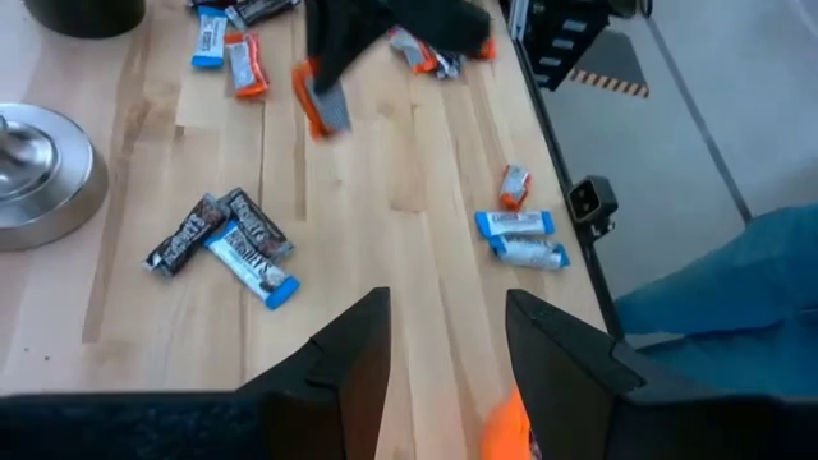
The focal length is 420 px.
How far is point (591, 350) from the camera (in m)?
0.071
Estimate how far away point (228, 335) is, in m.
0.351
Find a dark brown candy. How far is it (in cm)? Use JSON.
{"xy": [171, 254], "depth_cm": 35.6}
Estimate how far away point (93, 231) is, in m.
0.359
